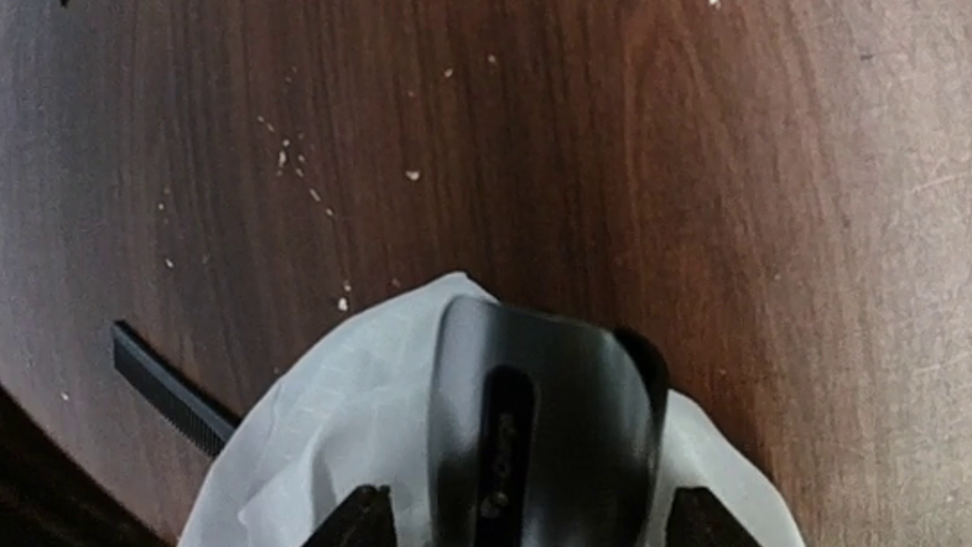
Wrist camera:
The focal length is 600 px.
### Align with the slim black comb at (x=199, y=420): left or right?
left

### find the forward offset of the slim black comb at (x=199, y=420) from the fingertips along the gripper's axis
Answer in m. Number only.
0.082

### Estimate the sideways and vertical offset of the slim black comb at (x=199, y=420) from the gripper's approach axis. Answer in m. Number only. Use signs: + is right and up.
(-0.125, -0.068)

